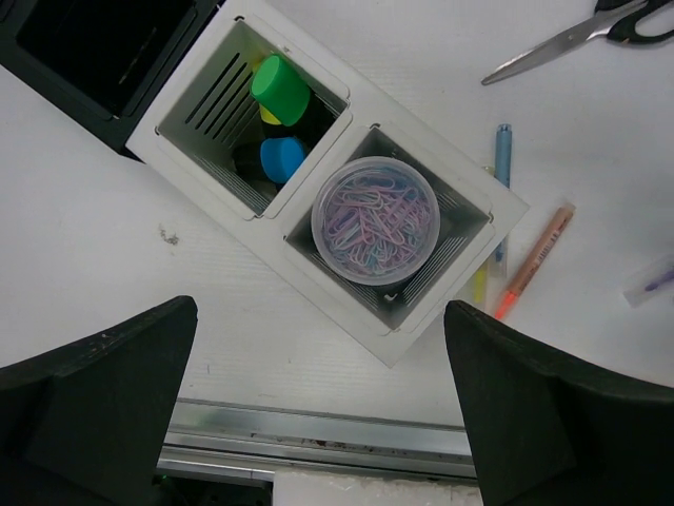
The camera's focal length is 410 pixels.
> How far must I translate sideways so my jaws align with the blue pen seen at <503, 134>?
Estimate: 136 mm to the right.
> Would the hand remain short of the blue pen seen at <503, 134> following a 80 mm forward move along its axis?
Yes.
